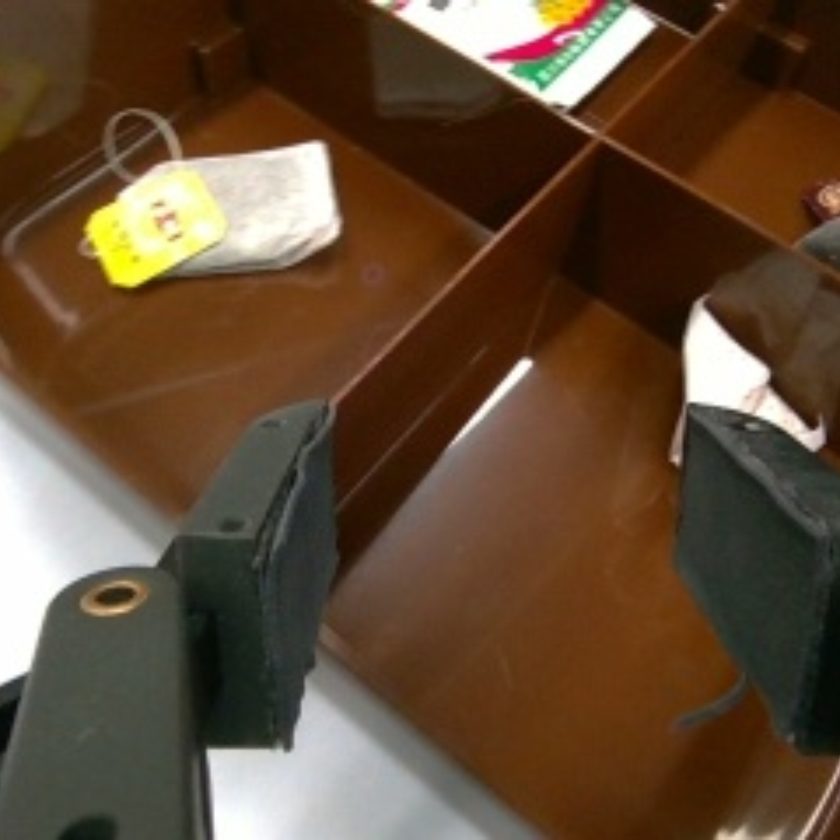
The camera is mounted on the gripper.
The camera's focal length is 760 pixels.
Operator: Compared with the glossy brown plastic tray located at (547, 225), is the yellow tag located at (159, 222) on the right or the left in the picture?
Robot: Left.
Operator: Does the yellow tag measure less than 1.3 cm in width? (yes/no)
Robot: No.
